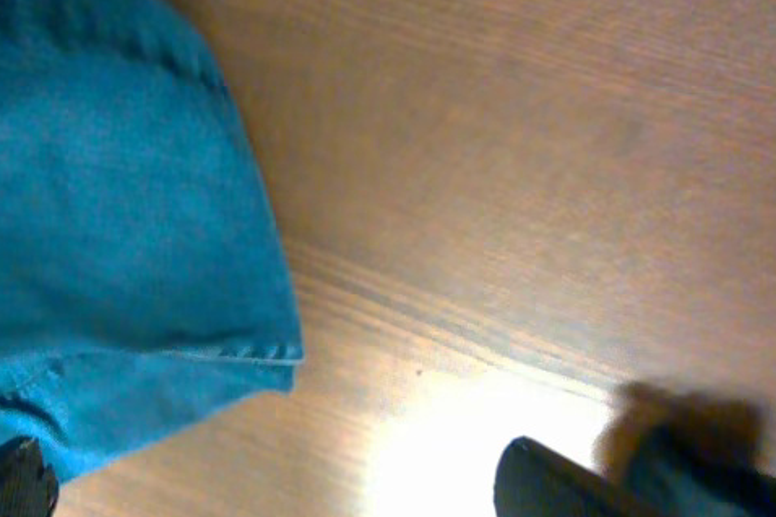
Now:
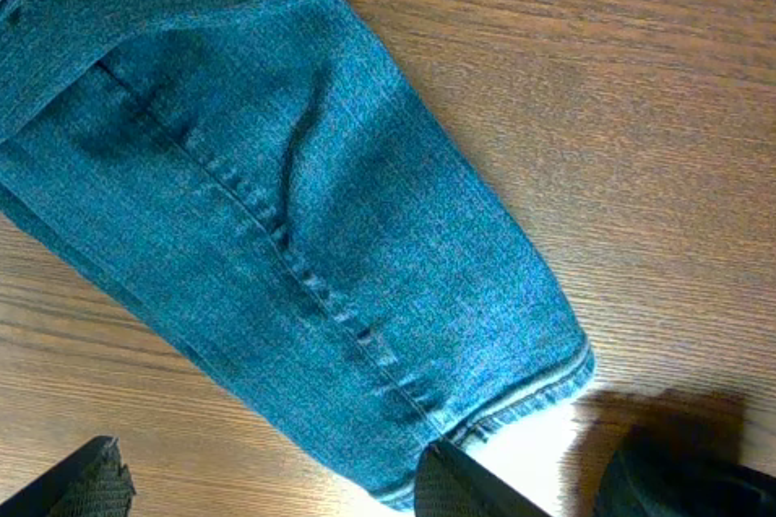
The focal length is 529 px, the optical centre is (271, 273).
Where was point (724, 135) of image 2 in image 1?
[750, 187]
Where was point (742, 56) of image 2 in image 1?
[765, 131]
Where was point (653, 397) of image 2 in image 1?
[681, 397]
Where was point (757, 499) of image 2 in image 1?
[762, 485]
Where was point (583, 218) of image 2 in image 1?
[633, 234]
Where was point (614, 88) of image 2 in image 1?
[665, 140]
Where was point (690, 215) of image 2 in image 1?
[720, 245]
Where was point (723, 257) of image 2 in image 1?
[745, 284]
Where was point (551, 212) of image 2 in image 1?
[608, 224]
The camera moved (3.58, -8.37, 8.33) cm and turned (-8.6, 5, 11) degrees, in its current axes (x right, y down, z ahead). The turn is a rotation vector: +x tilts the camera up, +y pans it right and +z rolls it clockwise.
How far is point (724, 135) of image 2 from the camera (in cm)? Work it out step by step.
In image 1: (750, 187)
Lens distortion: small
Corrected for the turn = (750, 187) rotated by (8.6, -5, -11) degrees = (661, 27)
Disparity in y = 27 - 135 = -108 px
Pixels from centre = 27 - 273 = -246 px
Depth = (focal length × move down - pixels from centre × move ahead) / disparity = (529 × (-8.37) - (-246) × 8.33) / (-108) = (-4427.73 - (-2049.18)) / (-108) = -2378.55 / (-108) = 22.0 cm
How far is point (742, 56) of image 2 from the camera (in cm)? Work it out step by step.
In image 1: (765, 131)
Lens distortion: small
Corrected for the turn = (765, 131) rotated by (8.6, -5, -11) degrees = (671, -33)
Disparity in y = -33 - 56 = -89 px
Pixels from centre = -33 - 273 = -306 px
Depth = (focal length × move down - pixels from centre × move ahead) / disparity = (529 × (-8.37) - (-306) × 8.33) / (-89) = (-4427.73 - (-2548.98)) / (-89) = -1878.75 / (-89) = 21.1 cm
